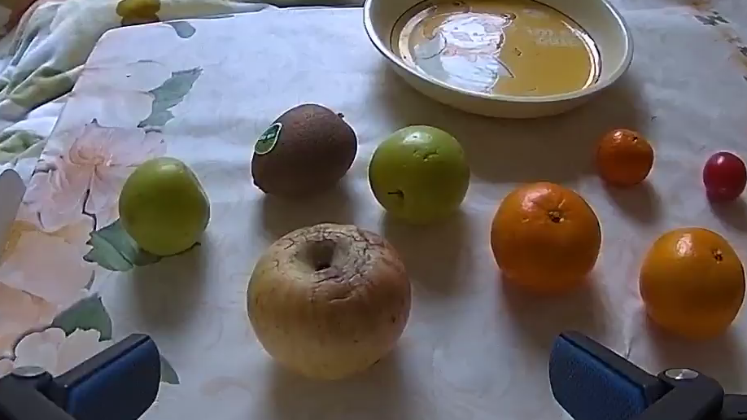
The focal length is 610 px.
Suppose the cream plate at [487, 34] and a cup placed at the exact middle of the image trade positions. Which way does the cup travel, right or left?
right

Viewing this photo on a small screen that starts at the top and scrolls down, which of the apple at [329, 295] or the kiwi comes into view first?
the kiwi

